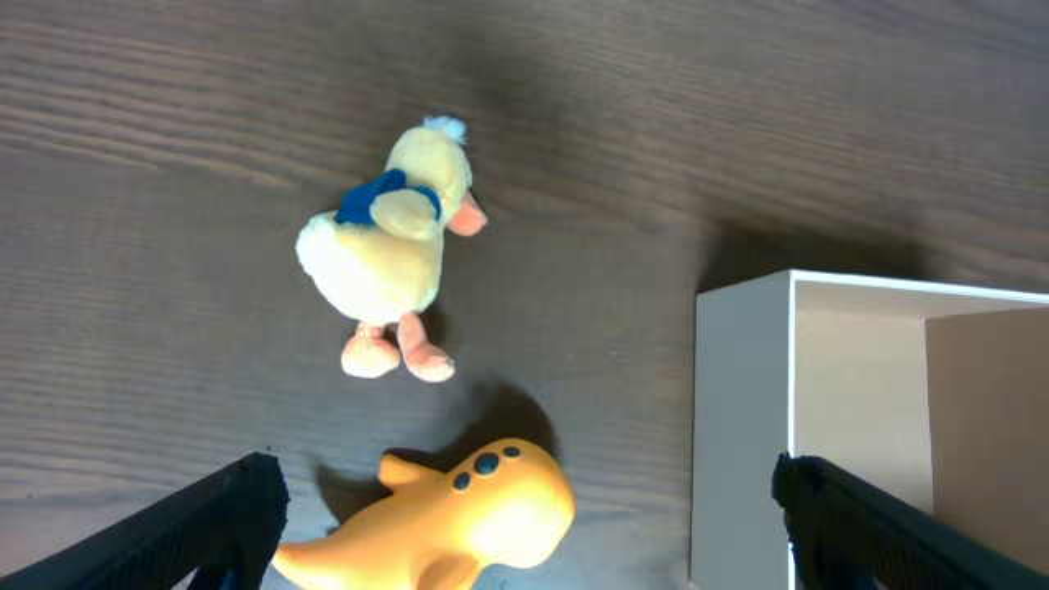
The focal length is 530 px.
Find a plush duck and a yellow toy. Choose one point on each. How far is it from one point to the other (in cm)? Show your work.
Plush duck: at (369, 246), depth ≈ 26.8 cm
Yellow toy: at (482, 515), depth ≈ 26.2 cm
Offset in the image plane ≈ 14.5 cm
Depth offset = 26.8 − 26.2 = 0.6 cm
Total distance = √(offset in the image plane² + depth offset²) = √(14.5² + 0.6²) = 14.5 cm
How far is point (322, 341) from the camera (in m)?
0.318
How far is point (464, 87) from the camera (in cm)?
35.4
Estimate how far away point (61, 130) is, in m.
0.308
